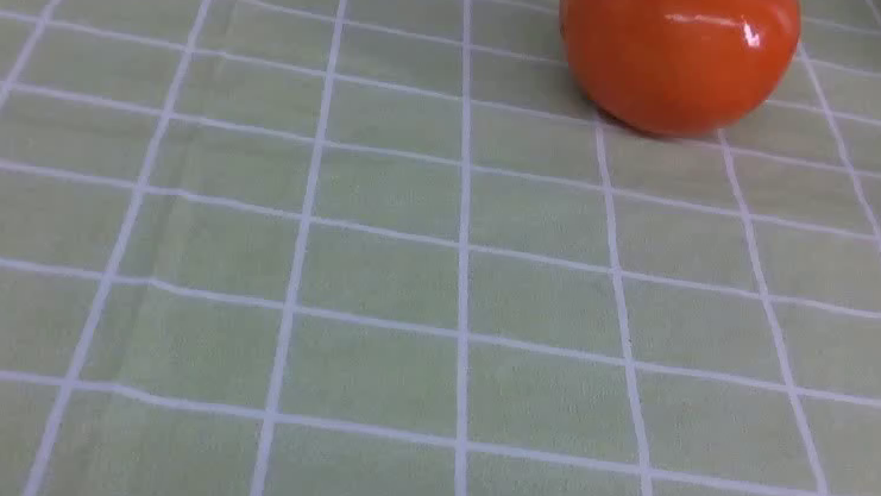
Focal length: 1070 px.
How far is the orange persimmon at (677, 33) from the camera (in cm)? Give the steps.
True span ≈ 7.7 cm
Edge pixels: (561, 33), (800, 33)
Span in the image = 800 − 561 = 239 px
Depth = focal length × true span ÷ span in the image = 1070 × 7.7 ÷ 239 = 34.5 cm
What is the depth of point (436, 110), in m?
0.376
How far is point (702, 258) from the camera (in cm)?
34.7
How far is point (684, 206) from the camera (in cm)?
36.8
